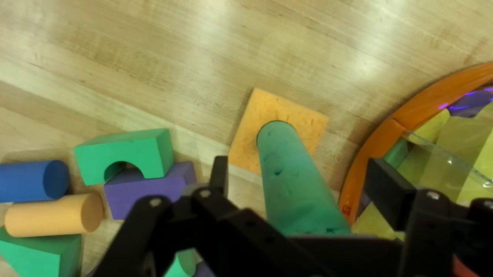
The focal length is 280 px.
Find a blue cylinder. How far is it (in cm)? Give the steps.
Pixel: (31, 181)
Edge pixels: (33, 161), (35, 201)
Apparent size = √((35 − 33)² + (201 − 161)²) = 40 px
Actual size ≈ 3.8 cm
Depth = focal length × actual size ÷ apparent size = 280 × 3.8 ÷ 40 = 26.6 cm
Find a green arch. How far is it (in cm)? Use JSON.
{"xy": [123, 154], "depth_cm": 24.5}
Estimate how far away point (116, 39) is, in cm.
25.9
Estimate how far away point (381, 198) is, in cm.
14.4
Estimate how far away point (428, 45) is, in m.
0.254
